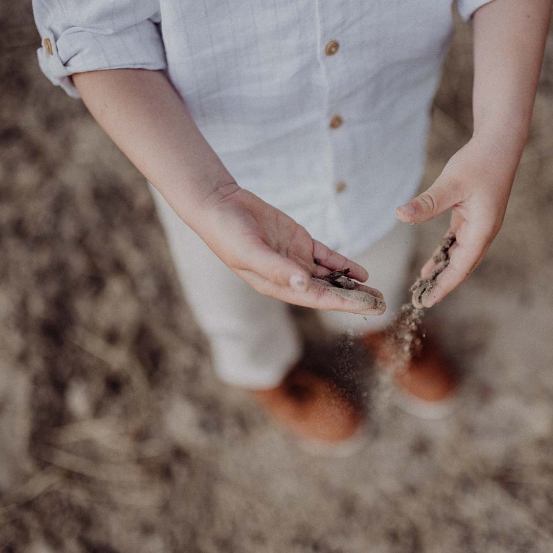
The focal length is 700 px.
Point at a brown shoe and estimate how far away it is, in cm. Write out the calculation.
Pixel: (314, 412)
Edge pixels: (252, 390), (360, 441)
Size in pixels = √((360 − 252)² + (441 − 390)²) = 119 px
Actual size ≈ 14.7 cm
Distance from the camera = focal length × actual size / size in pixels = 700 × 14.7 / 119 = 86.5 cm
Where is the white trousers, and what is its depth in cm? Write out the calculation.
Pixel: (267, 319)
Edge pixels: (191, 306), (407, 296)
Size in pixels = √((407 − 191)² + (306 − 296)²) = 216 px
Actual size ≈ 22.8 cm
Distance from the camera = focal length × actual size / size in pixels = 700 × 22.8 / 216 = 73.9 cm
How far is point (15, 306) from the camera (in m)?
0.91
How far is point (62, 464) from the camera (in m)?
0.85
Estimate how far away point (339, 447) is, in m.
0.86
